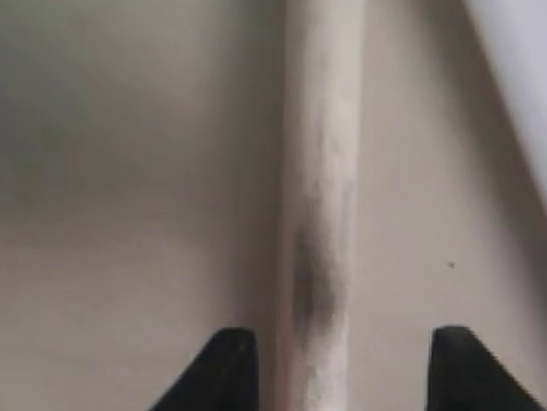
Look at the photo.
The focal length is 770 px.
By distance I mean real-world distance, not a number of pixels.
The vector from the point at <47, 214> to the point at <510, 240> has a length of 9.0 cm.
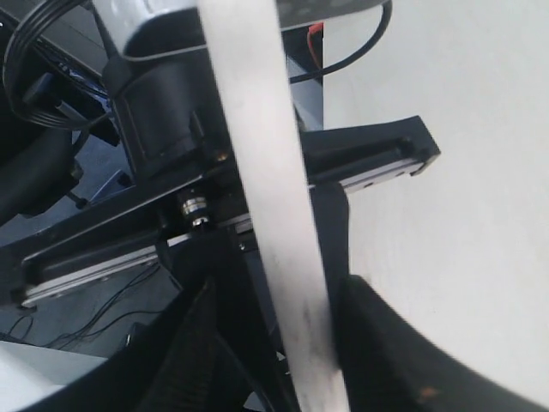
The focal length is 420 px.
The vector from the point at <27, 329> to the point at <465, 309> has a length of 180.1 cm.
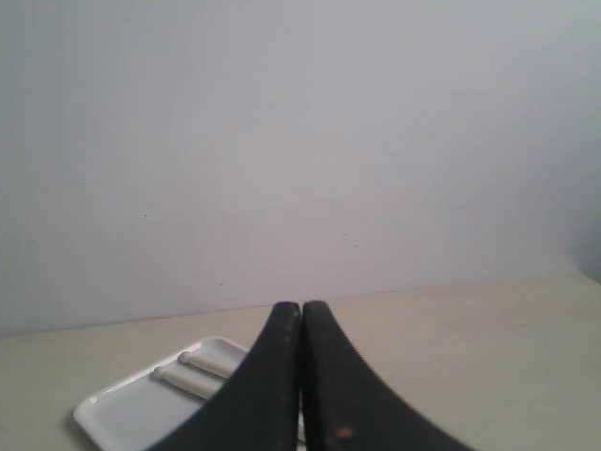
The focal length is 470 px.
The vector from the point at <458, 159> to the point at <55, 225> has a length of 55.9 cm.
